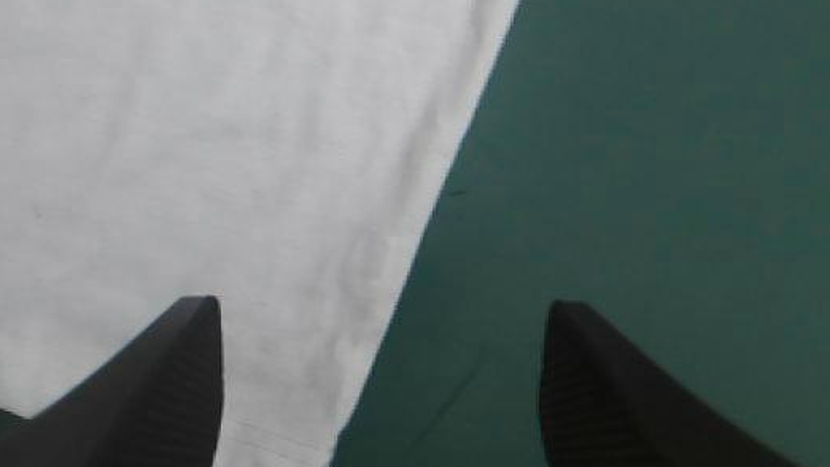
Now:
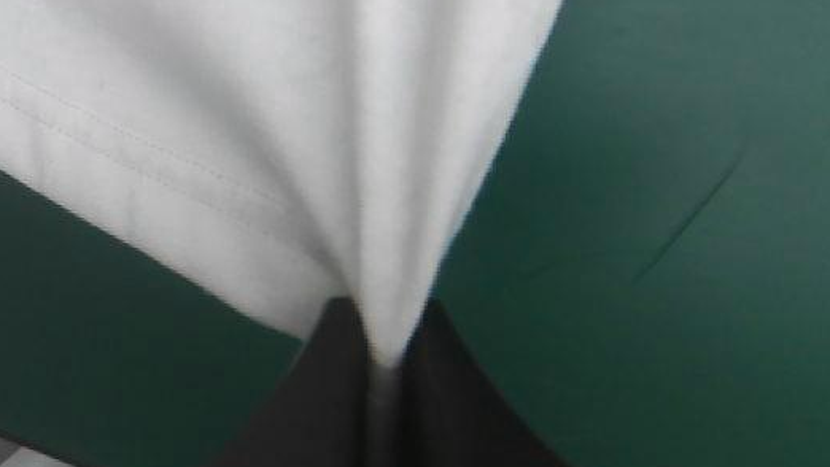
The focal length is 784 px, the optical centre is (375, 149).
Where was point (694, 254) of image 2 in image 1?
[456, 431]
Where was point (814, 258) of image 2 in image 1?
[528, 435]
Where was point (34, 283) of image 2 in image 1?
out of view
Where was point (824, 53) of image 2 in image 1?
[528, 305]
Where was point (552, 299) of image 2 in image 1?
[366, 462]
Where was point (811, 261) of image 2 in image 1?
[526, 437]
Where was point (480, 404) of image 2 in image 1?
on the gripper
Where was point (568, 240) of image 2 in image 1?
[378, 420]
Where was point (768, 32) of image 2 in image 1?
[497, 290]
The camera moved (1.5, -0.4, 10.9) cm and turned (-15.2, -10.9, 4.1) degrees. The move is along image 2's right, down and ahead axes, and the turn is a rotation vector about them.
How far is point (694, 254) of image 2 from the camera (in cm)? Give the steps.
Match in image 1: (456, 431)
Lens distortion: small
Corrected for the turn = (456, 431) rotated by (15.2, 10.9, -4.1) degrees = (616, 206)
Disparity in x = 616 − 694 = -78 px
Pixels from centre = 616 − 375 = 241 px
Depth = (focal length × move right − pixels from centre × move ahead) ÷ disparity = (784 × 1.5 − 241 × 10.9) ÷ (-78) = (1176 − 2626.9) ÷ (-78) = -1450.9 ÷ (-78) = 18.6 cm
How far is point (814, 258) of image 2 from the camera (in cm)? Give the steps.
Match in image 1: (528, 435)
Lens distortion: small
Corrected for the turn = (528, 435) rotated by (15.2, 10.9, -4.1) degrees = (691, 208)
Disparity in x = 691 − 814 = -123 px
Pixels from centre = 691 − 375 = 316 px
Depth = (focal length × move right − pixels from centre × move ahead) ÷ disparity = (784 × 1.5 − 316 × 10.9) ÷ (-123) = (1176 − 3444.4) ÷ (-123) = -2268.4 ÷ (-123) = 18.4 cm
